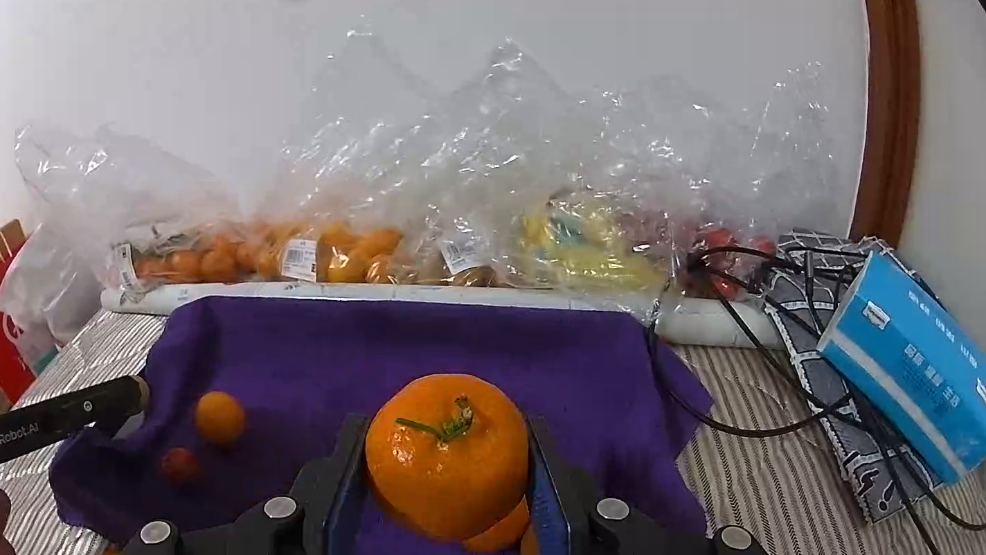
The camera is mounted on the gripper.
Which has the lower depth value, the red fruit or the large stemmed orange?
1. the red fruit 2. the large stemmed orange
-> 2
Tell me the distance from the viewpoint to the towel.
1. 15.2 cm 2. 28.5 cm
-> 2
What's the minimum gripper opening that fits around the large stemmed orange?
1. 4.0 cm 2. 6.1 cm 3. 2.6 cm 4. 9.2 cm
-> 1
